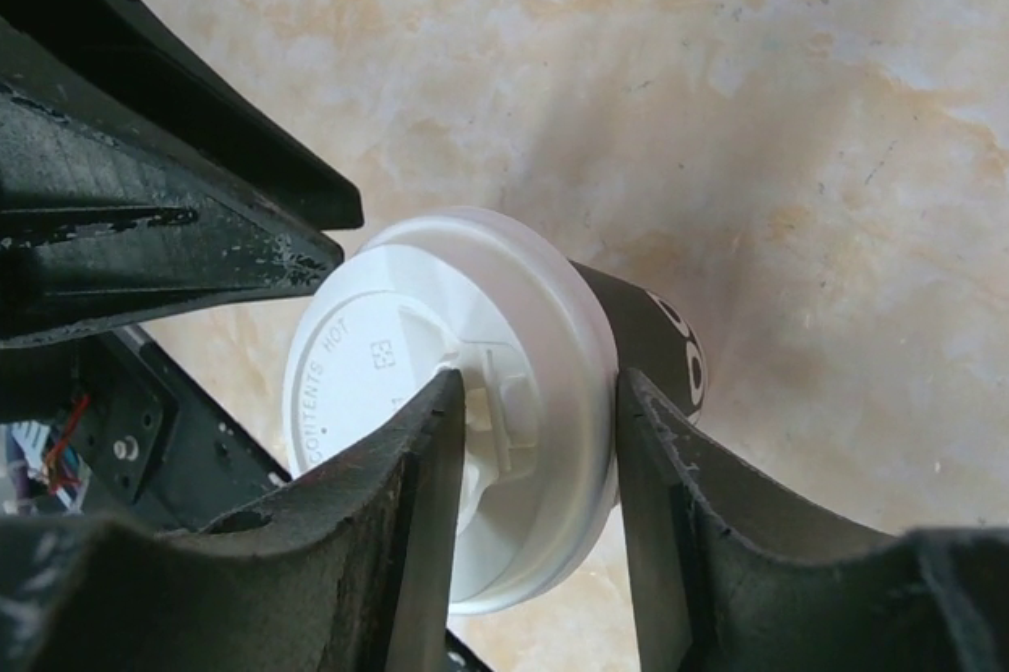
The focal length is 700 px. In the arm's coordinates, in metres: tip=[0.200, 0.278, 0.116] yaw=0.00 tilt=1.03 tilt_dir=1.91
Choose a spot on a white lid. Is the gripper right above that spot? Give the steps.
White lid: at (457, 295)
Where the gripper would land: (542, 384)
Gap right in the image: about -0.013 m
Gap up in the image: about 0.019 m
Image right, in the arm's axes = (cos(yaw), sin(yaw)) = (cos(0.00), sin(0.00)) = (1.000, 0.000)
Image up, in the arm's axes = (-sin(yaw), cos(yaw)) = (0.000, 1.000)
Move = gap right * image right + gap up * image up = -0.013 * (1.000, 0.000) + 0.019 * (0.000, 1.000) = (-0.013, 0.019) m
Target = tip + move = (0.200, 0.278) + (-0.013, 0.019) = (0.187, 0.297) m
Length of the move = sqrt((-0.013)^2 + 0.019^2) = 0.023 m
Lined up (within 0.02 m)? 0.023 >= 0.02, so no
